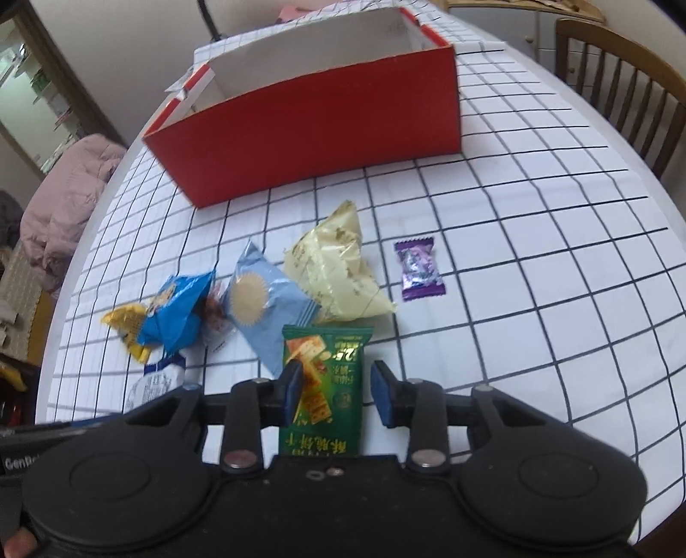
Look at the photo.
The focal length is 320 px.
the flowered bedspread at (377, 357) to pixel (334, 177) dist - no flowered bedspread in this image
purple candy position in the image - (418, 271)
measured depth of the light blue packet at (266, 309) - 0.200 m
pixel (464, 393) camera depth - 0.167 m
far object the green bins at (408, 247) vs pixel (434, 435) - not visible
pink quilted coat (x, y) - (69, 202)
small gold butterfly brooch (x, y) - not visible
